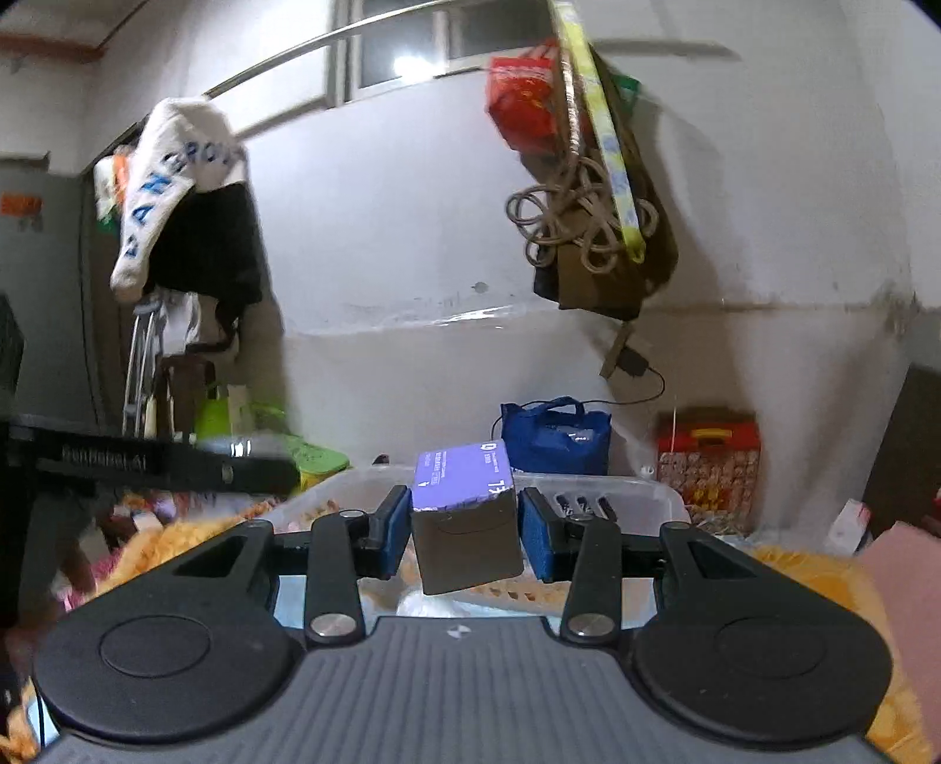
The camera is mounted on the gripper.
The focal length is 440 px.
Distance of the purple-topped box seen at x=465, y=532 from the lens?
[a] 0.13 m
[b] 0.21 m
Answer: a
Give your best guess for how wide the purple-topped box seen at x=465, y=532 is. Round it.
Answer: 0.03 m
